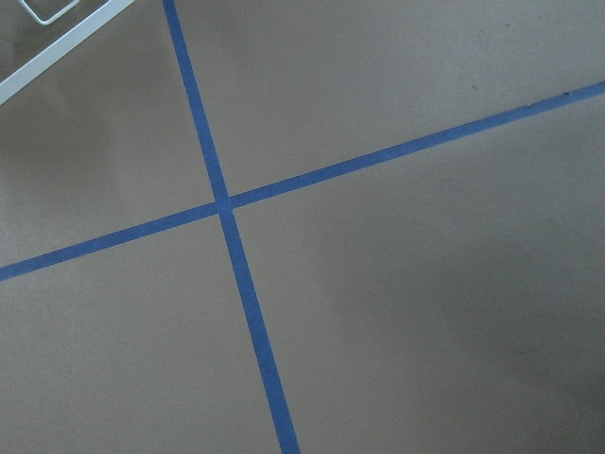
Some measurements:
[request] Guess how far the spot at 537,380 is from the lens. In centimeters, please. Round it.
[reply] The camera is 25cm from the spot at 537,380.
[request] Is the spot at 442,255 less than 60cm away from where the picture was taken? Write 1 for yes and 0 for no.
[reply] 1
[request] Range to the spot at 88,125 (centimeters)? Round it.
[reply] 34cm or so.
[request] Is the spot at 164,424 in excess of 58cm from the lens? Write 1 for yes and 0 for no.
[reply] 0
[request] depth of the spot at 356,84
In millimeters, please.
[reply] 341mm.
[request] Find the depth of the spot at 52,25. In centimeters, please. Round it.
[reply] It's about 39cm away.
